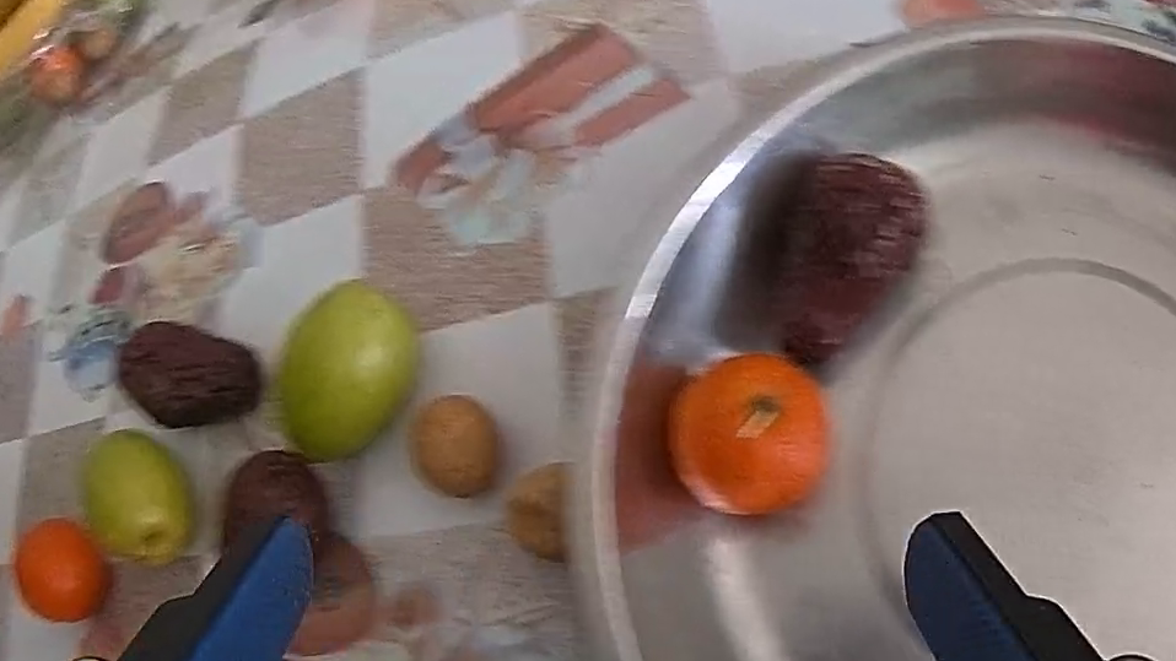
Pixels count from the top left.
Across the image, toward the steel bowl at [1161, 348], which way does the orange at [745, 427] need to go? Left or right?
right

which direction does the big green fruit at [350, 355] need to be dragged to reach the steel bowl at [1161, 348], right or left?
right

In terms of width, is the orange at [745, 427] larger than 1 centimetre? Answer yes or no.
yes

